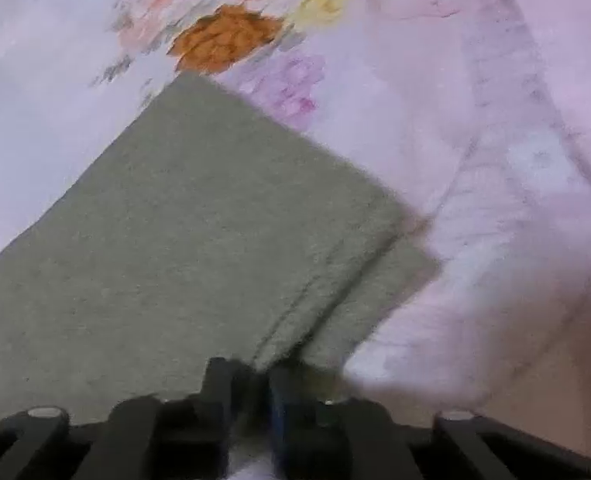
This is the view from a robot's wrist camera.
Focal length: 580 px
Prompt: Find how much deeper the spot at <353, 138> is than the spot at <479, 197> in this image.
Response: 3.8 cm

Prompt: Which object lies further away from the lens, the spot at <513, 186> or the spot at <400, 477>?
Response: the spot at <513, 186>

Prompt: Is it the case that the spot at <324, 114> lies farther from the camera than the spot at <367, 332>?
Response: yes

